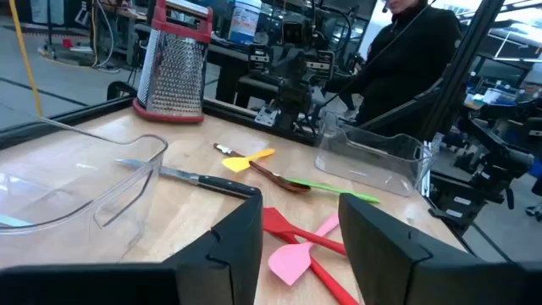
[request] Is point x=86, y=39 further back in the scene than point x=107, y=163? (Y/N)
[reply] Y
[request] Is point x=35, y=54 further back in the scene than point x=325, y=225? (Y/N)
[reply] Y
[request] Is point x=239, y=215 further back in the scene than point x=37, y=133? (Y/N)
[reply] N
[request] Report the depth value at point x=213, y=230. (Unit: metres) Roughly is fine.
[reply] 0.07 meters
